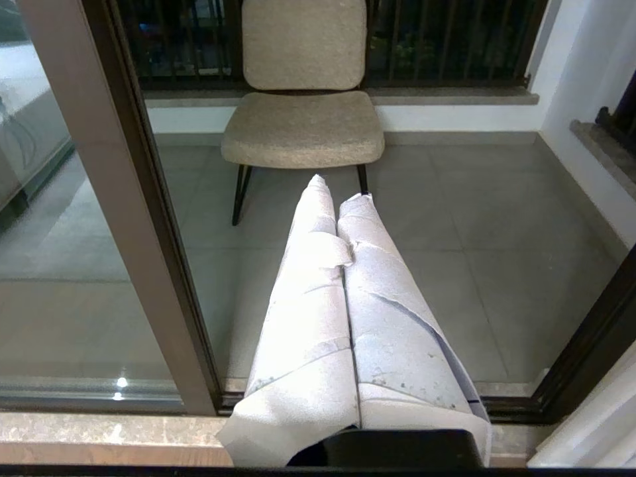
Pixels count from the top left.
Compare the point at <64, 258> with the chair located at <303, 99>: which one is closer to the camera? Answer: the point at <64, 258>
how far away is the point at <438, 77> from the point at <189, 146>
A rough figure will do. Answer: 4 ft
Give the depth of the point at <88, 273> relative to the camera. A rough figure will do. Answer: 3 ft
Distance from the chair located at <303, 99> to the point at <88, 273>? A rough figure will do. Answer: 4 ft
